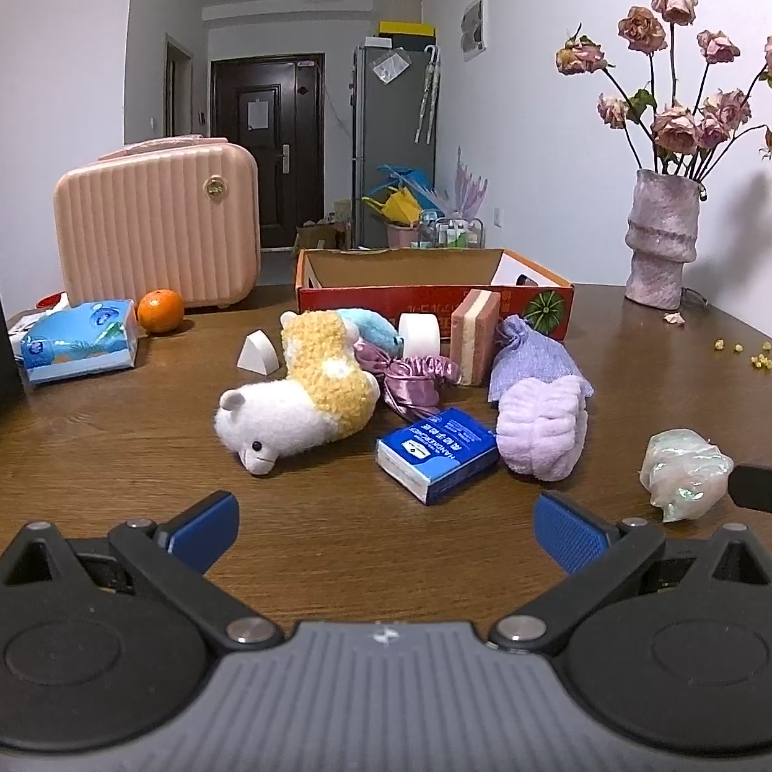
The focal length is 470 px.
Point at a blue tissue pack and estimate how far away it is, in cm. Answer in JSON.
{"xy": [92, 337], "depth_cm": 42.4}
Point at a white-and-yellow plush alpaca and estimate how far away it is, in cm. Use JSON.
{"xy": [326, 398], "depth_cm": 31.9}
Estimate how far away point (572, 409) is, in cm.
30.1
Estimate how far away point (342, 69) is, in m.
3.947
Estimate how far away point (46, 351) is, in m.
0.400
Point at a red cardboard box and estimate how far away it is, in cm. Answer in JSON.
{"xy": [409, 289], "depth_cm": 49.0}
